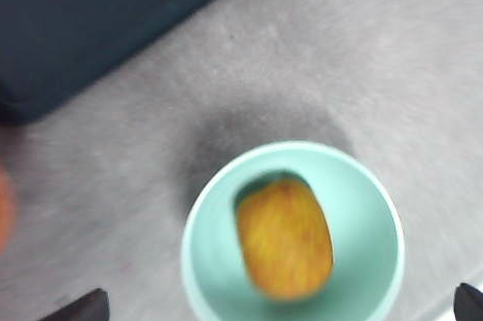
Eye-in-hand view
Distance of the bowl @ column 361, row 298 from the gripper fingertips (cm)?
about 16.8 cm
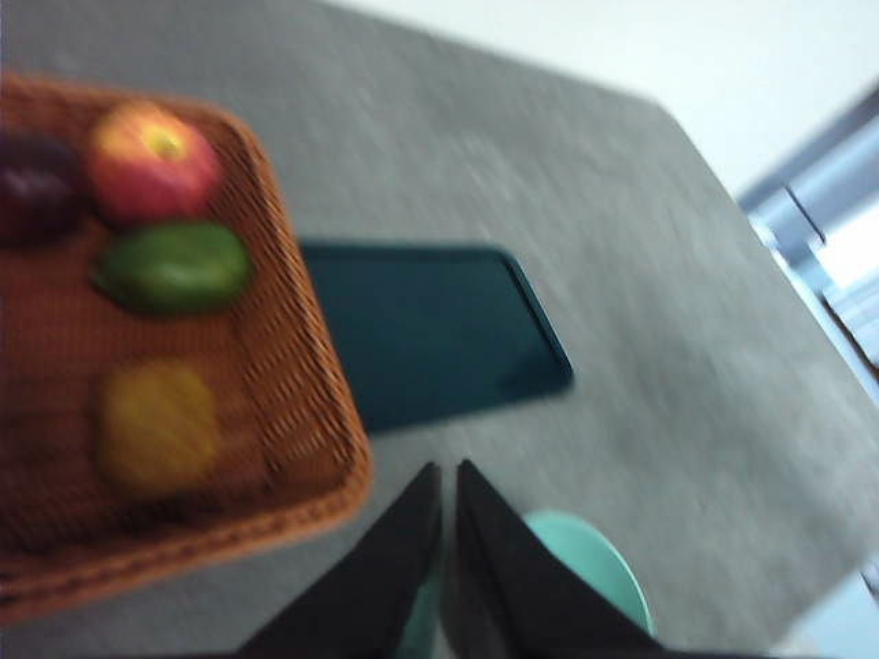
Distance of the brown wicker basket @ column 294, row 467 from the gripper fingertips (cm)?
about 24.1 cm
